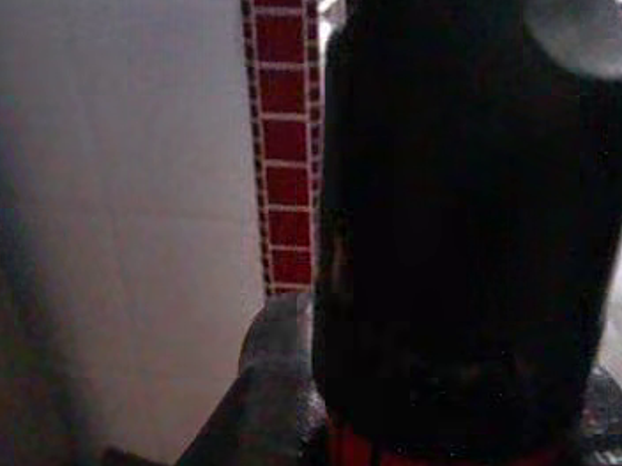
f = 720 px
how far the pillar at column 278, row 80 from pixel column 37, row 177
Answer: 0.310 m.
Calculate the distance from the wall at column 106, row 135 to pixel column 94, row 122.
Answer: 0.017 m.
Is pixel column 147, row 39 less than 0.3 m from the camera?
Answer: No.
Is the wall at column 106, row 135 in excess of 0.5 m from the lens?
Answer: Yes.
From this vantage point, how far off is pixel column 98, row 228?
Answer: 0.837 m.
